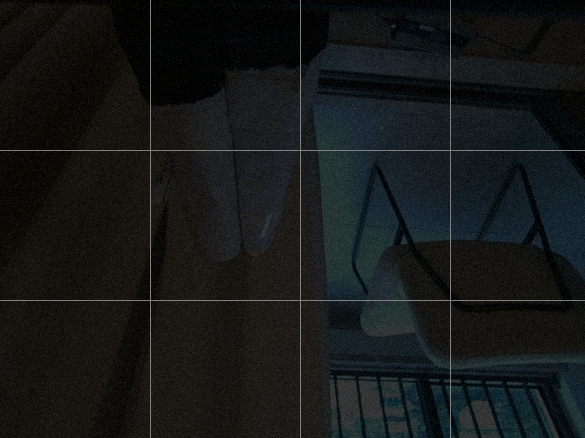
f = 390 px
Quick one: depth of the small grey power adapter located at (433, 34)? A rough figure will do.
approx. 1.1 m

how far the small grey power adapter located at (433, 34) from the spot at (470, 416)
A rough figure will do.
approx. 2.1 m

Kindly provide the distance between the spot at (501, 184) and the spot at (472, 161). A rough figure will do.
approx. 0.2 m

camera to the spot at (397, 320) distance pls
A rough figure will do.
approx. 1.6 m

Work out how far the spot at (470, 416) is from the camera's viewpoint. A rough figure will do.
approx. 2.2 m

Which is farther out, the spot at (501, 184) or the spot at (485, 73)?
the spot at (501, 184)

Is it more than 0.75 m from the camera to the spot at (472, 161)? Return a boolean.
true

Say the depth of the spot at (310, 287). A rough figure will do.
approx. 0.4 m

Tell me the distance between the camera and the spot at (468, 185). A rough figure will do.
approx. 1.7 m

